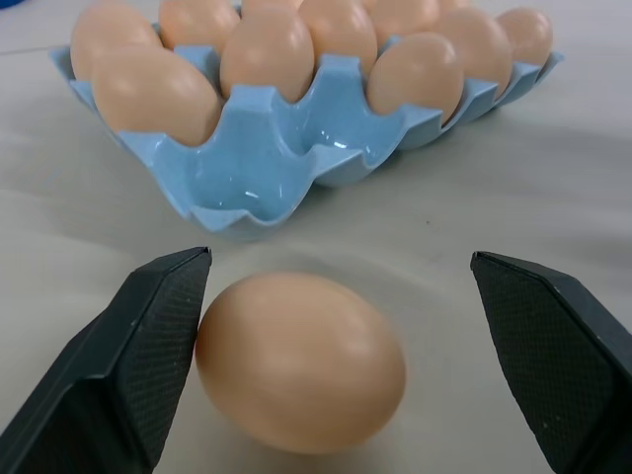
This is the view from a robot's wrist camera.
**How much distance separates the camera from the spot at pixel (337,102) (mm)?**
163 millimetres.

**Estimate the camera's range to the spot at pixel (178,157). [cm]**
13.4 centimetres.

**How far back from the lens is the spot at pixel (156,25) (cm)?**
17.9 centimetres.

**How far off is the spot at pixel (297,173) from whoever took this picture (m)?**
0.135 metres.

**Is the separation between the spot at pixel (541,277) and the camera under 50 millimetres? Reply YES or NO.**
NO.

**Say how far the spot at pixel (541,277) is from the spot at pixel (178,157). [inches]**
4.5 inches.

